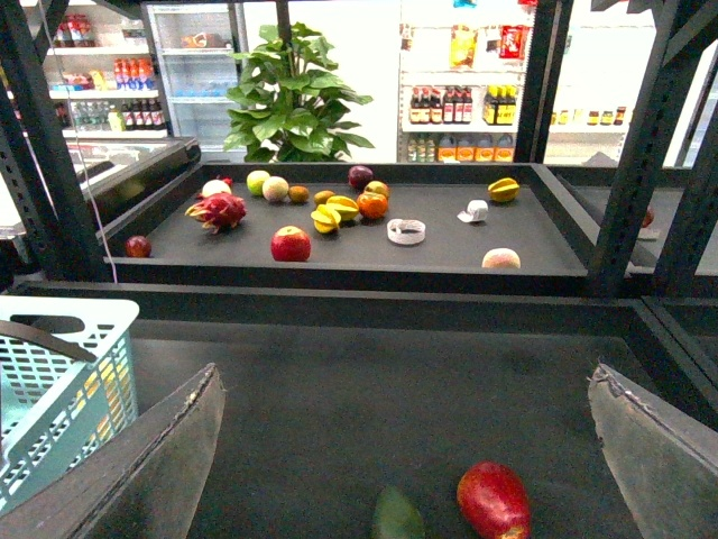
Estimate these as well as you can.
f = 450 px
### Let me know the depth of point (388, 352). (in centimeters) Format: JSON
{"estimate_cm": 78.3}

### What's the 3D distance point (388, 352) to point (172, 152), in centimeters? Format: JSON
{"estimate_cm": 114.1}

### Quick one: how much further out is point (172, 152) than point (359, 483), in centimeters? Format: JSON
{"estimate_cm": 94.5}

